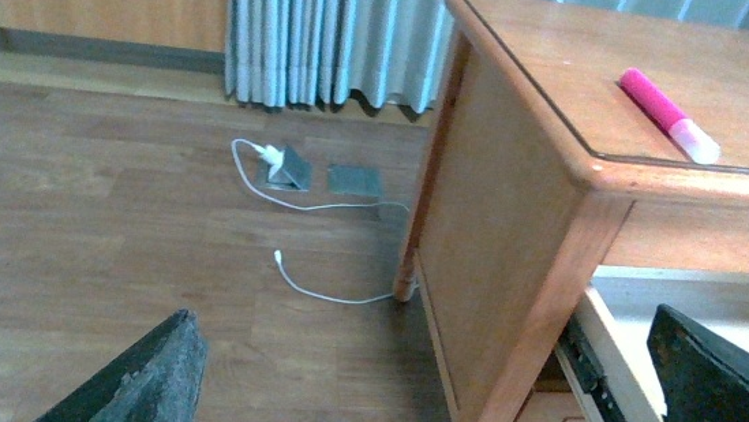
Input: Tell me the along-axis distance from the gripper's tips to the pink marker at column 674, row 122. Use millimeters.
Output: 288 millimeters.
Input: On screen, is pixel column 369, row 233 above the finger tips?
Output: Yes.
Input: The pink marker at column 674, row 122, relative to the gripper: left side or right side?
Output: Right.
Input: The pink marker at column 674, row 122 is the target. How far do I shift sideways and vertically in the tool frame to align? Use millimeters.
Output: 208 millimeters to the right, then 58 millimeters down.
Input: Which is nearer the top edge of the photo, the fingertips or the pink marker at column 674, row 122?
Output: The pink marker at column 674, row 122.
